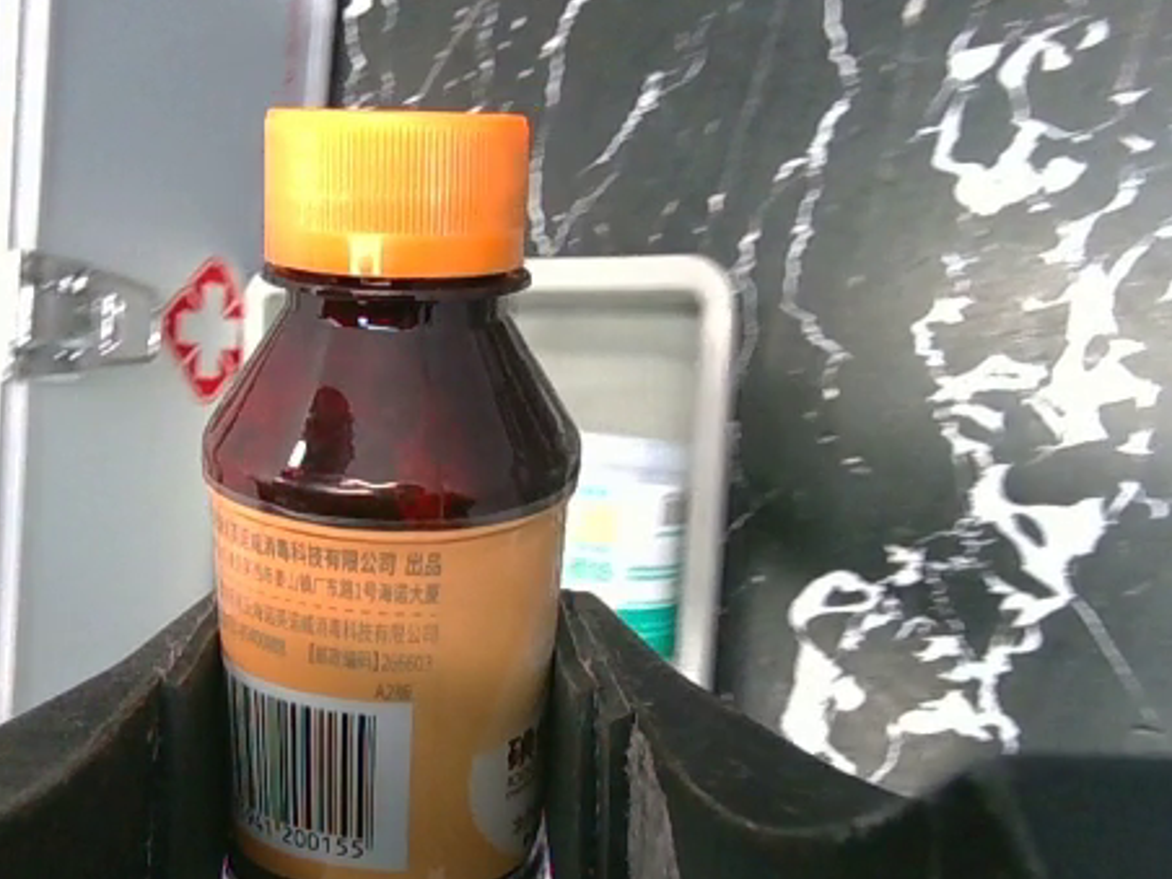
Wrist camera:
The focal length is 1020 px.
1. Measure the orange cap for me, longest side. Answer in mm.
27 millimetres
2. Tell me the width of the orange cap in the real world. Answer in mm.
16 millimetres
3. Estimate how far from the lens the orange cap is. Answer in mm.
101 millimetres
